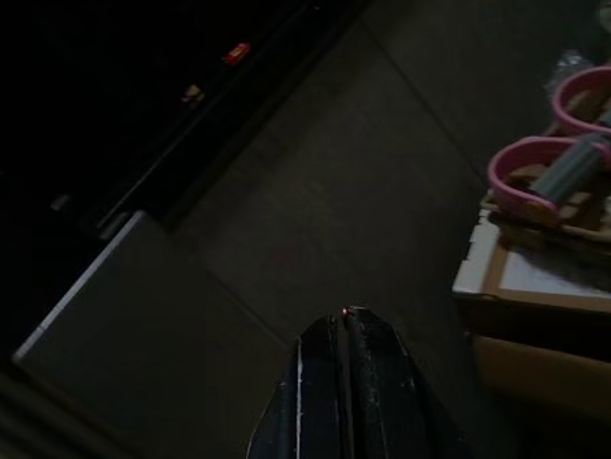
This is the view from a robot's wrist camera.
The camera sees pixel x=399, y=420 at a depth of 7.7 cm.
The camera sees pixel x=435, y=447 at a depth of 7.3 cm.
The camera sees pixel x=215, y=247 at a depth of 65.3 cm.
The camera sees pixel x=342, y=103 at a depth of 78.4 cm.
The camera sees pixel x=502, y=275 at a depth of 74.0 cm.
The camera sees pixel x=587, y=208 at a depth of 66.5 cm.
